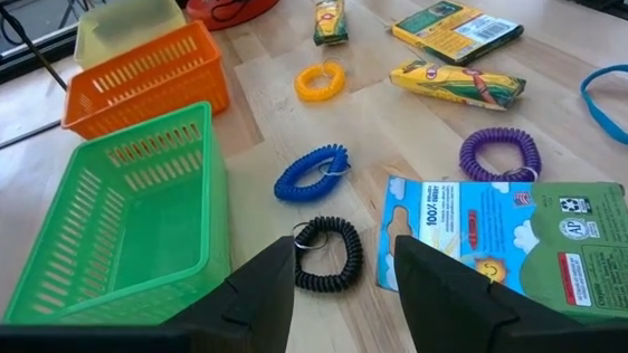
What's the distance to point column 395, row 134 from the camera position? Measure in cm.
28cm.
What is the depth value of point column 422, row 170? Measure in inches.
10in.
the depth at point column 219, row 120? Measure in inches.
14in.
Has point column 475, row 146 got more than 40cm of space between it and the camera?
Nope.
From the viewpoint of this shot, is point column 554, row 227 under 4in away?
Nope.
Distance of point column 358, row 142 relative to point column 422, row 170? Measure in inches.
2in.
